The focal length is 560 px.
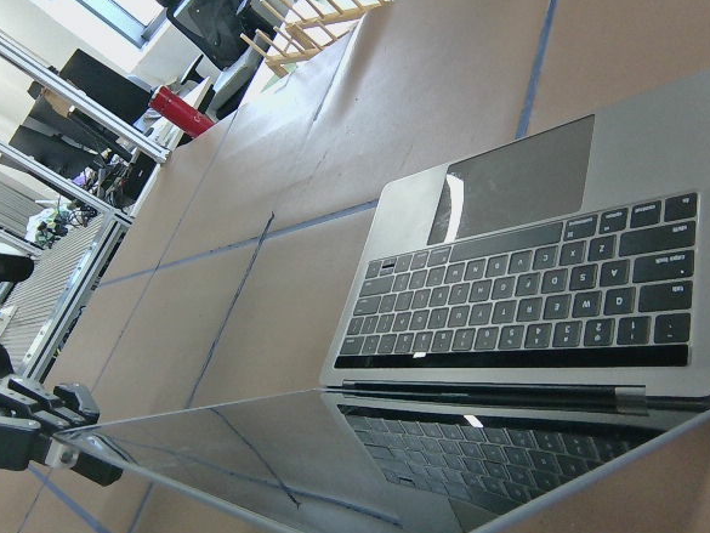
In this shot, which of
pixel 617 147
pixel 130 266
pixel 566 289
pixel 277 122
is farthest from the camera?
pixel 130 266

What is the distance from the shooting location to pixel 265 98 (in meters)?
1.113

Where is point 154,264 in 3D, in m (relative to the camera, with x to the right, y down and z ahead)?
(-0.394, -0.005, 1.104)

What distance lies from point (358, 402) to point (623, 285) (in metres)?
0.206

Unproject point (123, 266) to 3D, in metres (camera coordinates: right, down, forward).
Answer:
(-0.532, 0.000, 1.288)

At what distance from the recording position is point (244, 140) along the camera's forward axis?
3.533 feet

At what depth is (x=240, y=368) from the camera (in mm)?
620

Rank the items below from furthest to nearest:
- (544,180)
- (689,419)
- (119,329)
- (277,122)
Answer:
1. (119,329)
2. (277,122)
3. (544,180)
4. (689,419)

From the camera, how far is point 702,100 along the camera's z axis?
13.41 inches

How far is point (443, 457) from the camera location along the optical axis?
0.954 ft

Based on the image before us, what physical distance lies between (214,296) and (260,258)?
104 mm

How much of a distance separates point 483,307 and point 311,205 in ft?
1.179

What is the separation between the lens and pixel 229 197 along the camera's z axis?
96.5cm

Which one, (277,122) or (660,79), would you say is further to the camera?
(277,122)

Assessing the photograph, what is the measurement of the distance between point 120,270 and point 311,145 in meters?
0.709

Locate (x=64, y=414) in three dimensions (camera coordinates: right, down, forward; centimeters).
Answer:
(-18.0, 9.2, 34.8)

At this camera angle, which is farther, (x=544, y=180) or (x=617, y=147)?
(x=544, y=180)

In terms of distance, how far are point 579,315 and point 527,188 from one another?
0.123 meters

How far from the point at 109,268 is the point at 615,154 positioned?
4.240 feet

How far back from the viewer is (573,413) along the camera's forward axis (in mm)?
300

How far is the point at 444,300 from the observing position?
16.56 inches

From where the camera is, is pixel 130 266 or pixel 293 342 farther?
pixel 130 266

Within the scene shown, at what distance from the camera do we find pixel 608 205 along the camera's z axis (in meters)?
0.352
